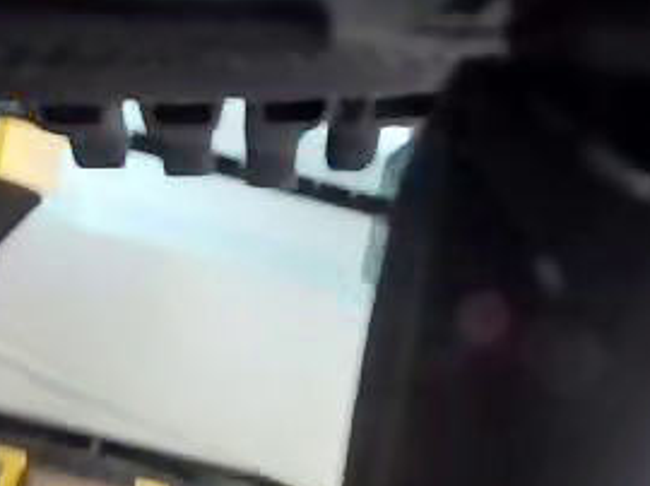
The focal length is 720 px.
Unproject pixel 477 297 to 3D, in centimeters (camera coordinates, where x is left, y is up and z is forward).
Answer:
(-1.1, -0.4, 5.4)

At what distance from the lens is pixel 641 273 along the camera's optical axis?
0.049m

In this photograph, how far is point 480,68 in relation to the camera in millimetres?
56

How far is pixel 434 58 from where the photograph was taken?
0.203 feet

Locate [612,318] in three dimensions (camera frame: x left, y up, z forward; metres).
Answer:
(-0.018, -0.005, 0.050)

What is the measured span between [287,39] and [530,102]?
0.059 feet

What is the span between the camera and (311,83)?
7.6cm

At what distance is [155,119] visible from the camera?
104mm

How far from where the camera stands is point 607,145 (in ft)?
0.166

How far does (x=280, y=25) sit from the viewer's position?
52mm

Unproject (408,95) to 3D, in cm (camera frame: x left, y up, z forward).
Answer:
(-0.9, 1.7, 8.3)

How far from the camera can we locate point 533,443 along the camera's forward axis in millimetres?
52

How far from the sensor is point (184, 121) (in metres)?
0.105

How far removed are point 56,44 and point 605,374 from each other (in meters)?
0.046
